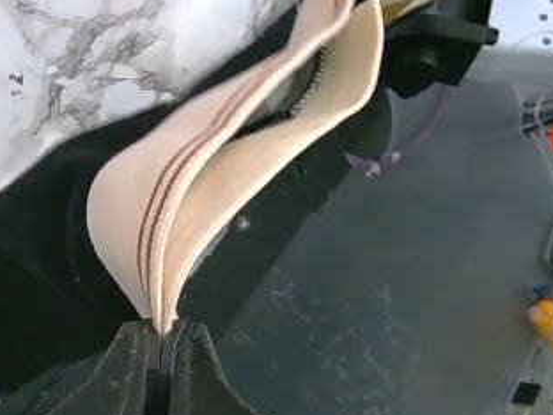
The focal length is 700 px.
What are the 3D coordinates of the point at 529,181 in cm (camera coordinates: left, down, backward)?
(-30.9, -3.0, -89.9)

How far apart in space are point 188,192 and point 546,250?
85.3 cm

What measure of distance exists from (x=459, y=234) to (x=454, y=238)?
0.041ft

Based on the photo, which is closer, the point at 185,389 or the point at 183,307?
the point at 185,389

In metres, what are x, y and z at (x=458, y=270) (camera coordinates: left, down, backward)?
(-0.194, 0.069, -0.773)

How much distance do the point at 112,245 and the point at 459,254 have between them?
0.671 m

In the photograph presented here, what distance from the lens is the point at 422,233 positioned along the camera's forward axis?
0.729 meters

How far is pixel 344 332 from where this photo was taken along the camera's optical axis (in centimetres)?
63.2

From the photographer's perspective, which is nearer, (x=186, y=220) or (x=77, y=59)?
(x=186, y=220)

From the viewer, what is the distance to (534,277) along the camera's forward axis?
896mm

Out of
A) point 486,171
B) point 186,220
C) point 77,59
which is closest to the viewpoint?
point 186,220

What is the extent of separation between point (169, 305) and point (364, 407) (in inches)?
21.62

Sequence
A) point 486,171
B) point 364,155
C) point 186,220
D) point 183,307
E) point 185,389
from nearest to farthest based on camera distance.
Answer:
point 185,389
point 186,220
point 183,307
point 364,155
point 486,171

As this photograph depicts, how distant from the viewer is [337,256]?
63.0 cm

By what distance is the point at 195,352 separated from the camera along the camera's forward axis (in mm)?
116

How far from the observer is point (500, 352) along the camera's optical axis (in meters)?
0.831

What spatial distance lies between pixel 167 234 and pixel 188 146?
2.3 cm

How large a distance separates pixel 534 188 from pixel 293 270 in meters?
0.447

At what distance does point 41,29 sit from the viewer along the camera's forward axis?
1.435ft

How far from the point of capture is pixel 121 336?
126 millimetres

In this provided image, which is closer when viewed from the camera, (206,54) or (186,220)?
(186,220)

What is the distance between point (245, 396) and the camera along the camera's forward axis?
1.774ft

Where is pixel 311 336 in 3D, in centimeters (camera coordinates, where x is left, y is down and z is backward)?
(-2.9, 11.1, -59.9)
